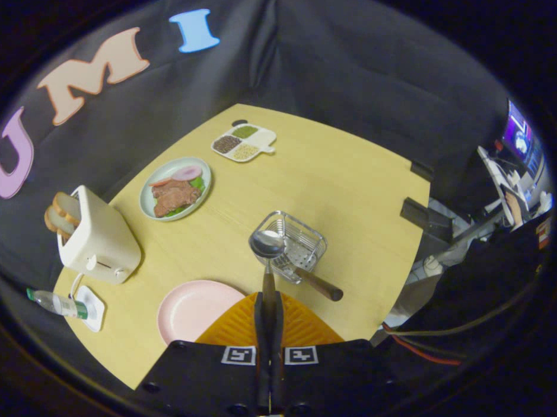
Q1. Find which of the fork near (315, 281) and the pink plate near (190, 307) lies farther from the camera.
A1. The pink plate.

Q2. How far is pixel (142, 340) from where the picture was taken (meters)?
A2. Roughly 0.230 meters.

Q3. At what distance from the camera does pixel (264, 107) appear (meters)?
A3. Roughly 0.821 meters.

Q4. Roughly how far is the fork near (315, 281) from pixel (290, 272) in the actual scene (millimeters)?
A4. Roughly 84 millimeters.

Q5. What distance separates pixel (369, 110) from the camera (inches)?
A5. Roughly 22.4 inches.

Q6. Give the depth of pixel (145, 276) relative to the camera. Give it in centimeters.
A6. Roughly 32.2 centimeters.

